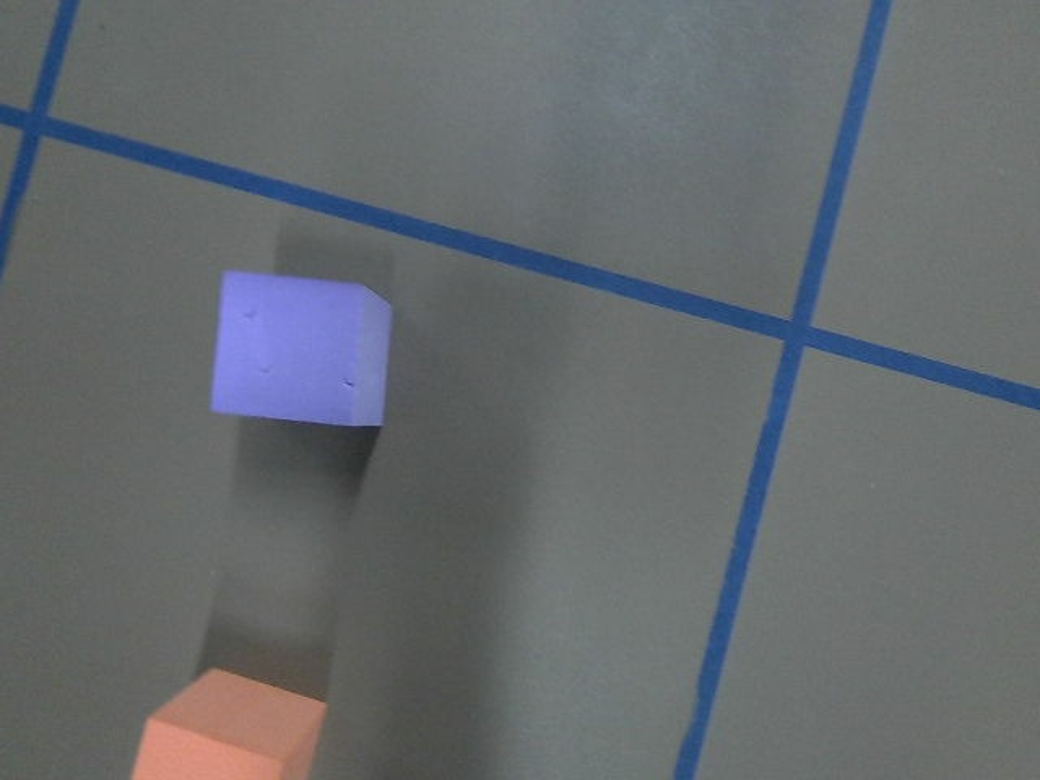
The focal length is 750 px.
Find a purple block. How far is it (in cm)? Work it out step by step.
Position in the image: (301, 342)
Edge pixels: (218, 341), (386, 357)
Size in the image = √((386 - 218)² + (357 - 341)²) = 169 px
Actual size ≈ 7.6 cm
Depth = focal length × actual size / size in the image = 750 × 7.6 / 169 = 33.7 cm
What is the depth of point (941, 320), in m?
0.371
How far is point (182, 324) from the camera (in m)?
0.382
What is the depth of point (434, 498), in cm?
37.6
